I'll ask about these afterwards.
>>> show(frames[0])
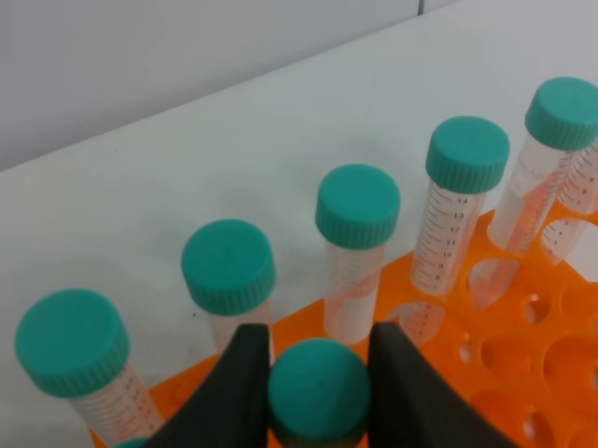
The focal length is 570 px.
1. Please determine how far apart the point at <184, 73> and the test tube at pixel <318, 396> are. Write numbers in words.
thirty-six centimetres
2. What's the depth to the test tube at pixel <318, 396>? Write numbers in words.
ten centimetres
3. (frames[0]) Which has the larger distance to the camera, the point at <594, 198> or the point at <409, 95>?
the point at <409, 95>
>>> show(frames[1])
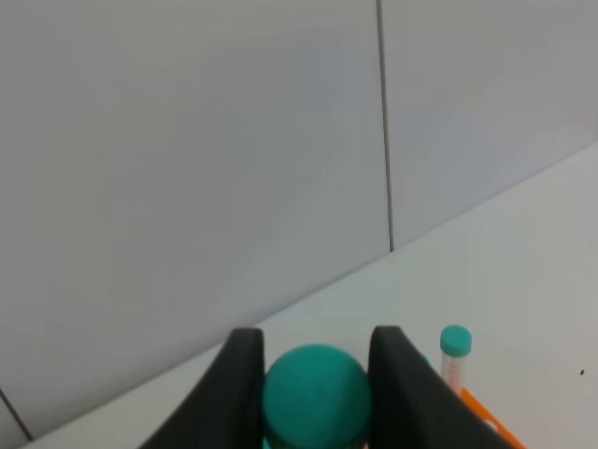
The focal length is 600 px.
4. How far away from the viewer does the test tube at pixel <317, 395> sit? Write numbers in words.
eleven centimetres
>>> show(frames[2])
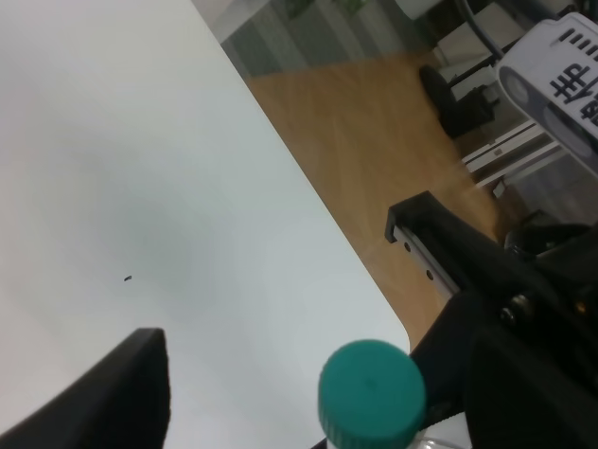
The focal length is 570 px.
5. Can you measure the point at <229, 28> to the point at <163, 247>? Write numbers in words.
seventy-four centimetres
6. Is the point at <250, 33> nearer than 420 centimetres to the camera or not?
yes
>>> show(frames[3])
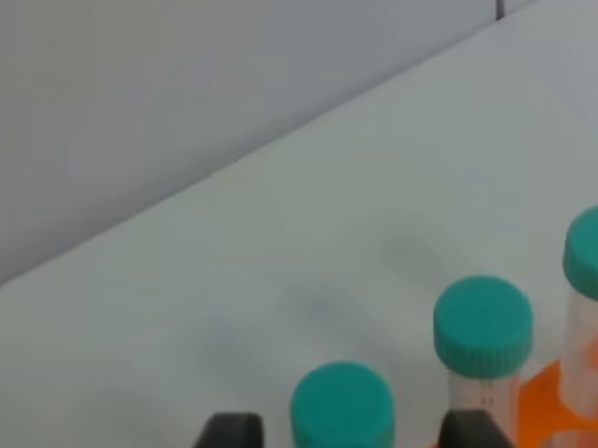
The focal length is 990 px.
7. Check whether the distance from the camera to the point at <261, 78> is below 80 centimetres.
yes
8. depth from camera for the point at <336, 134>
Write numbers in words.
fifty centimetres
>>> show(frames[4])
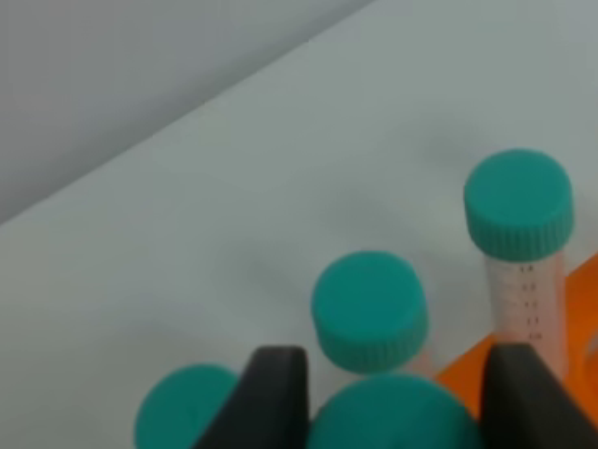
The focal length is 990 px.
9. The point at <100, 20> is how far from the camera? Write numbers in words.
forty-four centimetres
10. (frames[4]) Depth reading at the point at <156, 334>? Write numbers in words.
thirty-six centimetres
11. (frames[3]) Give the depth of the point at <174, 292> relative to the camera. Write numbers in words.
forty-two centimetres
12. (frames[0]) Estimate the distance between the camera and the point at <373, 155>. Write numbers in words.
thirty-seven centimetres
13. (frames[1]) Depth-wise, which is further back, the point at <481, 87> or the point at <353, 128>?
the point at <481, 87>
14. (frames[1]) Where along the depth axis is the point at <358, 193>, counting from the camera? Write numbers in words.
sixty-nine centimetres
